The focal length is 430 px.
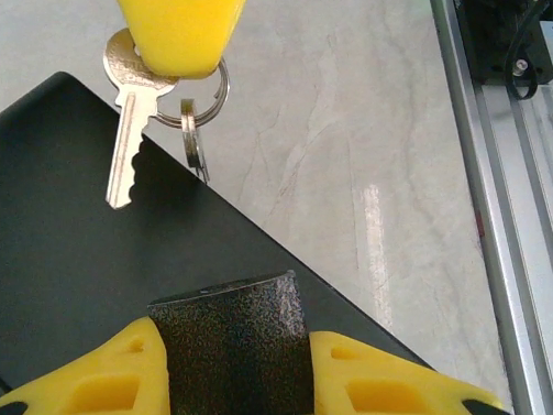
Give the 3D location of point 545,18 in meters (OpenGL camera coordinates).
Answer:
(0.252, 0.178, -0.417)

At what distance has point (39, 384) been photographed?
0.216 feet

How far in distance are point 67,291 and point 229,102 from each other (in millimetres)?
246

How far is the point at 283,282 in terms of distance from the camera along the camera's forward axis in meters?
0.088

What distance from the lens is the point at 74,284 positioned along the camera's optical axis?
107 millimetres

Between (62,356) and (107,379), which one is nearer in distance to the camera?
(107,379)

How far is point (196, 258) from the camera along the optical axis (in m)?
0.114

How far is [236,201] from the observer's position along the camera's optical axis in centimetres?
30.6

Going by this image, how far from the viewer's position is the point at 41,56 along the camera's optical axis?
31.7 cm

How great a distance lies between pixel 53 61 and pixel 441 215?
318 millimetres

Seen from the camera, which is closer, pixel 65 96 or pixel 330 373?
pixel 330 373

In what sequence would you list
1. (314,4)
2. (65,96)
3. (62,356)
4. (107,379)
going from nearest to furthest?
(107,379)
(62,356)
(65,96)
(314,4)

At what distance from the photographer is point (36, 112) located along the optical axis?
0.121 meters

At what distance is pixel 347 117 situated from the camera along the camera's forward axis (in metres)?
0.343

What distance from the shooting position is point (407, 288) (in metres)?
0.306

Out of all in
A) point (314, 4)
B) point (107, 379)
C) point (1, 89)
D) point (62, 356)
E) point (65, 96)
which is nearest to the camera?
point (107, 379)

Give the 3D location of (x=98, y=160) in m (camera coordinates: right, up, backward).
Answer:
(-0.051, 0.013, -0.119)

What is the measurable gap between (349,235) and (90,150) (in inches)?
8.71

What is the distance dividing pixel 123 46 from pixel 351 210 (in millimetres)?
250

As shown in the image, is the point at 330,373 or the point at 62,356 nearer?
the point at 330,373

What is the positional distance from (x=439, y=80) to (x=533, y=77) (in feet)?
0.260

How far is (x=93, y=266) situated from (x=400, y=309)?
0.238 meters

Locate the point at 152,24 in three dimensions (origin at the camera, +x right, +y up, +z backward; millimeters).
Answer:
(-23, 34, -78)
